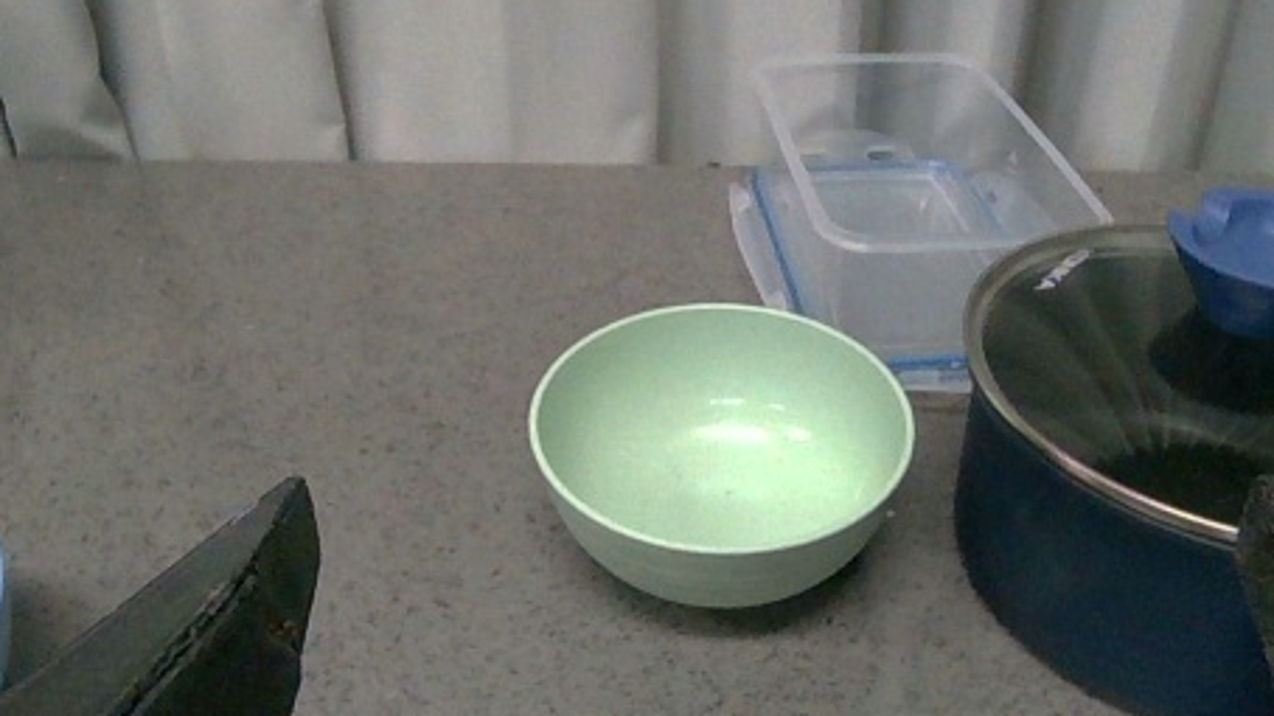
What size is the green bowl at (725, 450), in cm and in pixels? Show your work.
Real size: about 13.0 cm
Opposite edges: (537, 454), (910, 454)
Apparent size = 910 - 537 = 373 px
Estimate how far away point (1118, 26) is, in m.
0.674
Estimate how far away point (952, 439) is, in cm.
48.2
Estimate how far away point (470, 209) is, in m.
0.660
